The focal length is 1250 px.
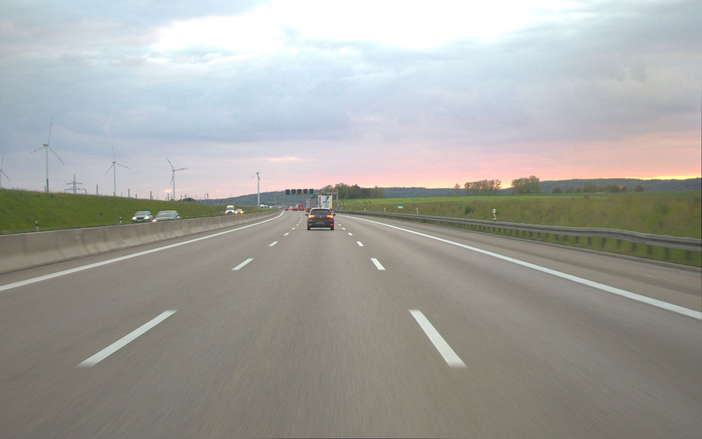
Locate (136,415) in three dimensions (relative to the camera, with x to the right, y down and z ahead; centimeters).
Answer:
(-157, 147, 925)

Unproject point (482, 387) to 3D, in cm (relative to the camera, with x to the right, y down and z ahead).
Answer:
(114, 146, 1065)

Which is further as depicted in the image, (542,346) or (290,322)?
(290,322)

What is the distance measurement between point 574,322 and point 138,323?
5.83 metres

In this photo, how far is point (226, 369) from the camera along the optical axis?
470 inches

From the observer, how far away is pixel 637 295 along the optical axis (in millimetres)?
21916

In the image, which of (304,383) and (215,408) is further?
(304,383)

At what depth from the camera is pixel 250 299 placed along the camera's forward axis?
2071cm

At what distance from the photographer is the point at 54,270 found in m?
29.1

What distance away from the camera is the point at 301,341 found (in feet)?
47.1

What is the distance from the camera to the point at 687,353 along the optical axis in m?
13.2

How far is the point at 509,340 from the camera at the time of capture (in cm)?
1452

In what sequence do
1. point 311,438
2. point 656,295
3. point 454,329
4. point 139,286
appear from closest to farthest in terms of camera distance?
point 311,438
point 454,329
point 656,295
point 139,286

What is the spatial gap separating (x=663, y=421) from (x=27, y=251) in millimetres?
22060

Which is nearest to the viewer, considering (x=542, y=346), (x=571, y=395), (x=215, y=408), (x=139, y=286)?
(x=215, y=408)

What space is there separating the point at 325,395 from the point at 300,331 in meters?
5.22

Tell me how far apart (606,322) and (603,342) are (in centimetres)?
254

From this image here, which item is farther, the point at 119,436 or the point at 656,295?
the point at 656,295

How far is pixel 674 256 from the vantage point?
33775mm

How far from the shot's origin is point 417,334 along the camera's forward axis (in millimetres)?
15117

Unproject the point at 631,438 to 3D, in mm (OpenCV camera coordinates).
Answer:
(1900, 1488, 8399)

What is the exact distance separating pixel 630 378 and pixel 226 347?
455 centimetres

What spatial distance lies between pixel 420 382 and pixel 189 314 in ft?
24.9
